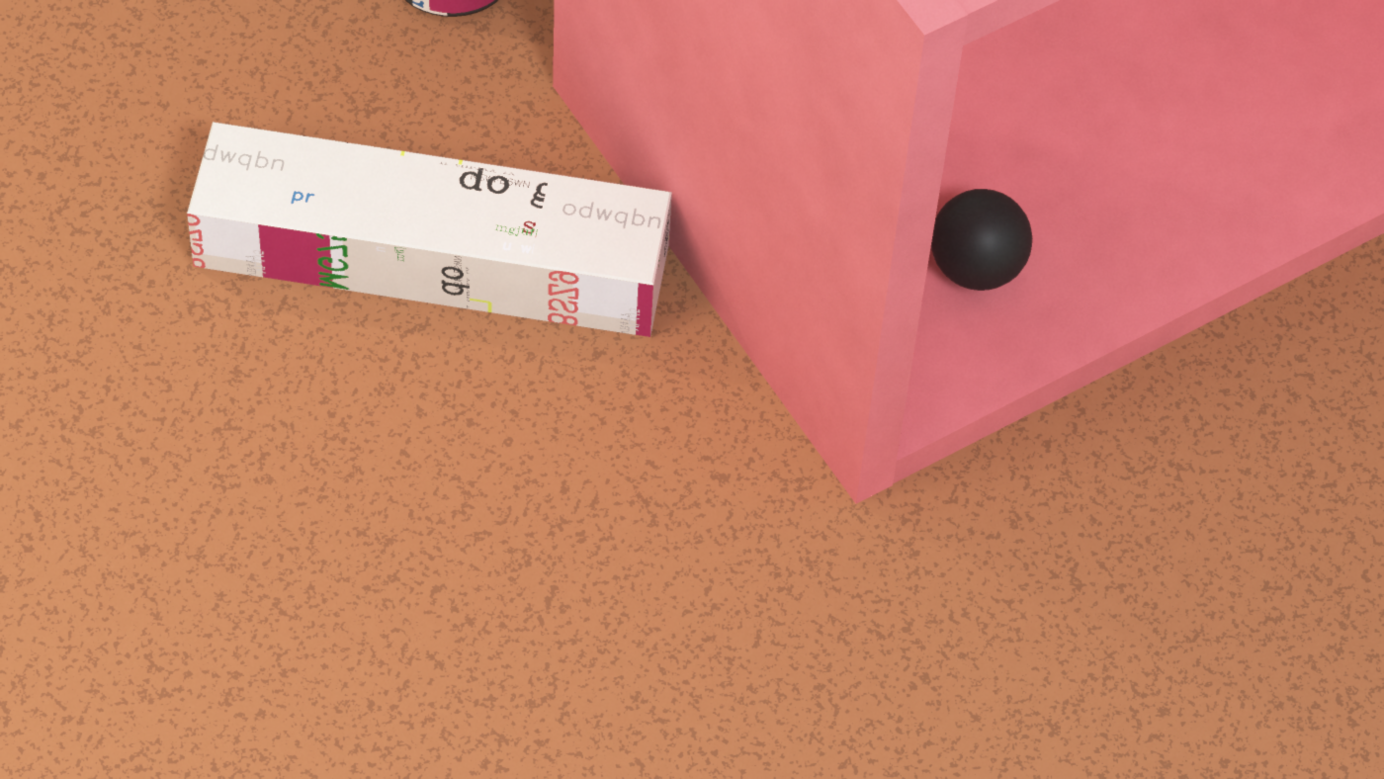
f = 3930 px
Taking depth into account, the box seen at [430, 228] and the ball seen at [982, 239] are 21 centimetres apart.
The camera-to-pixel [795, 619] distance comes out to 149 centimetres.
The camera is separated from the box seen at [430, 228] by 153 centimetres.
